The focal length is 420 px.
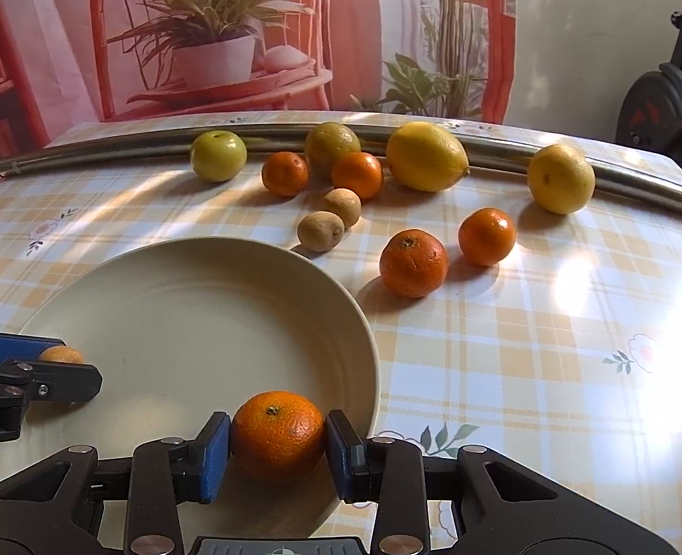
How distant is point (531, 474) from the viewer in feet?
0.25

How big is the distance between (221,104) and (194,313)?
0.58 m

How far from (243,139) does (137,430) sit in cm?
28.0

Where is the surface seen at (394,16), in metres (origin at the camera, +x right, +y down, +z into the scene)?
(0.124, -0.519, 0.720)

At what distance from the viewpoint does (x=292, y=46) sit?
681mm

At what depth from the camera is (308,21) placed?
0.66m

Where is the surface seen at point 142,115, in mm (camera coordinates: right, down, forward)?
(-330, -291, 637)

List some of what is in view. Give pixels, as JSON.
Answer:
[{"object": "brown fruit", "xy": [61, 354]}]

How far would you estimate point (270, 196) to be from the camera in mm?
326

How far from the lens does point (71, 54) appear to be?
0.51 meters

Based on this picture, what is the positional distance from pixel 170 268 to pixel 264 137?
0.597ft

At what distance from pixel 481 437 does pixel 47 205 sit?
0.42 meters

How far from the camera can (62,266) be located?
0.27 meters

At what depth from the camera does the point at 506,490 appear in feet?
0.25

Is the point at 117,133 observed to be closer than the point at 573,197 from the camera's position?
No

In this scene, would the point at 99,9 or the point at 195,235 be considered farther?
the point at 99,9

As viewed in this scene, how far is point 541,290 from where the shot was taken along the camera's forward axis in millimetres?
244

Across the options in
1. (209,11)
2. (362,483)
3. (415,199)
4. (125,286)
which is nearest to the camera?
(362,483)
